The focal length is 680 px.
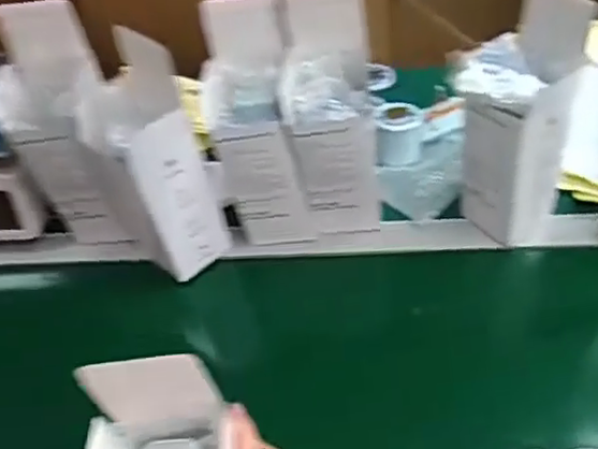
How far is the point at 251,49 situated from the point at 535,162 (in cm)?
28.6

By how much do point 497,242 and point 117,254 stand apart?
0.424 metres

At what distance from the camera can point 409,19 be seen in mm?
1519

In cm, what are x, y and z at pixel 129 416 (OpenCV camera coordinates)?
(-10.5, 12.1, 43.0)

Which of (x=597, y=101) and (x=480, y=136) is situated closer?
(x=480, y=136)

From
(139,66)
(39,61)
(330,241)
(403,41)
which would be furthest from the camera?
(403,41)

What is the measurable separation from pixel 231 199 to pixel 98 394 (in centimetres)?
34.7

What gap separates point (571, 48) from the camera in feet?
1.914

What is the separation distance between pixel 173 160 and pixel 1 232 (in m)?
0.271

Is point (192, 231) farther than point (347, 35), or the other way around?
point (192, 231)

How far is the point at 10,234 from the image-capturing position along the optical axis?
0.811 metres

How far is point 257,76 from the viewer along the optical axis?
0.669 metres

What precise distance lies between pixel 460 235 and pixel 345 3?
27.2cm

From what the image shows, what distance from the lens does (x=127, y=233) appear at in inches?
29.96

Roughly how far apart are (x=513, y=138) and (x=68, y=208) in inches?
18.57

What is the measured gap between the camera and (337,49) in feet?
2.154

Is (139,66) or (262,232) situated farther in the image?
(262,232)

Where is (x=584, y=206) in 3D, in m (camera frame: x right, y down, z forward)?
(0.321, -0.021, 0.738)

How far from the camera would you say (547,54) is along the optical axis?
1.959ft

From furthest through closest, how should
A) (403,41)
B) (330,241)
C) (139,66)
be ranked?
(403,41), (330,241), (139,66)

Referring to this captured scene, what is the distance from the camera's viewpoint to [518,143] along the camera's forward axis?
627 millimetres

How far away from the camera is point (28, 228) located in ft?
2.607

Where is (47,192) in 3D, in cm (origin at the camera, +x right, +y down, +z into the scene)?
(-25.7, -2.9, 75.5)
